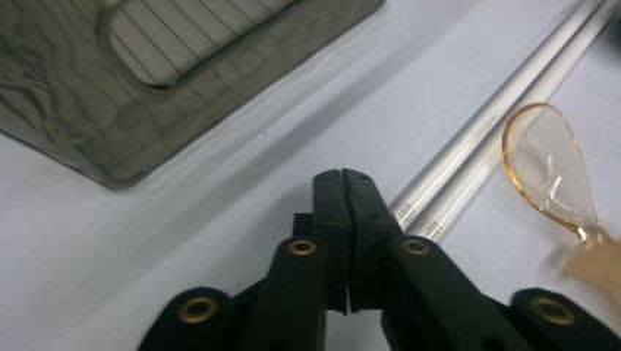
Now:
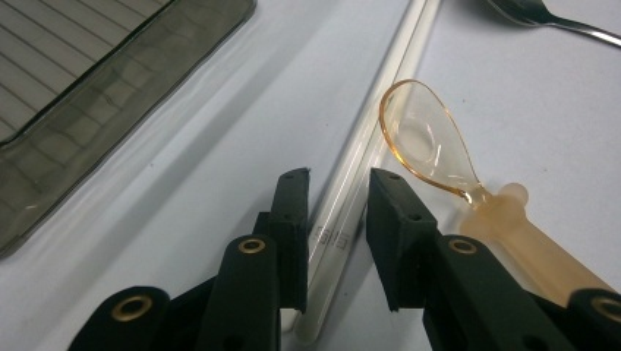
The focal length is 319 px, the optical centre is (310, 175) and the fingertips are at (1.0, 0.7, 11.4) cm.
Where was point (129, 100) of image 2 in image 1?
[255, 69]
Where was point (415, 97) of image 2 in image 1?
[541, 122]
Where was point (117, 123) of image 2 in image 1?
[241, 88]
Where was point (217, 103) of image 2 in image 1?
[334, 87]
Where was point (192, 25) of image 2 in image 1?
[326, 13]
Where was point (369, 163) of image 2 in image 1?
[476, 169]
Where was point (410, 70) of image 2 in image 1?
[545, 93]
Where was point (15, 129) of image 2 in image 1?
[155, 80]
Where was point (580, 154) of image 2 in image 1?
out of view
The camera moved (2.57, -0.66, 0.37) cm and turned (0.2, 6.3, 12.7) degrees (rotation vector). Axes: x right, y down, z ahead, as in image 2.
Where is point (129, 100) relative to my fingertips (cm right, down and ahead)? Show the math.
In image 1: (255, 69)
Lens distortion: small
With the camera's turn undone = (255, 69) rotated by (-0.2, -6.3, -12.7) degrees = (196, 86)
Parallax in x = 196 − 129 = 67 px
Pixels from centre = 196 − 310 = -114 px
Depth = (focal length × move right − pixels from centre × move ahead) / parallax = (319 × 2.57 − (-114) × 0.37) / 67 = (819.83 − (-42.18)) / 67 = 862.01 / 67 = 12.9 cm
Right of the camera = (x − centre x) × depth / focal length = (129 − 310) × 12.9 / 319 = -7.3 cm
Down from the camera = (y − centre y) × depth / focal length = (100 − 175) × 12.9 / 319 = -3.0 cm
Offset = (right, down, depth) − fingertips = (-7.3, -3.0, 12.9) − (1.0, 0.7, 11.4) = (-8.3, -3.7, 1.5) cm
Between the fingers? no
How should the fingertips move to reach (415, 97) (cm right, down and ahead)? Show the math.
In image 1: (541, 122)
Lens distortion: small
With the camera's turn undone = (541, 122) rotated by (-0.2, -6.3, -12.7) degrees = (476, 84)
Parallax in x = 476 − 415 = 61 px
Pixels from centre = 476 − 310 = 166 px
Depth = (focal length × move right − pixels from centre × move ahead) / parallax = (319 × 2.57 − 166 × 0.37) / 61 = (819.83 − 61.42) / 61 = 758.41 / 61 = 12.4 cm
Right of the camera = (x − centre x) × depth / focal length = (415 − 310) × 12.4 / 319 = 4.1 cm
Down from the camera = (y − centre y) × depth / focal length = (97 − 175) × 12.4 / 319 = -3.0 cm
Offset = (right, down, depth) − fingertips = (4.1, -3.0, 12.4) − (1.0, 0.7, 11.4) = (3.1, -3.7, 1.0) cm
Between the fingers? no
